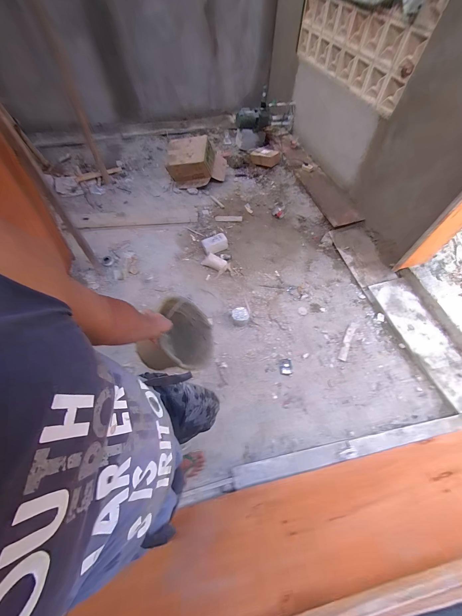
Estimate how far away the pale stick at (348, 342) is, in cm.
157.7
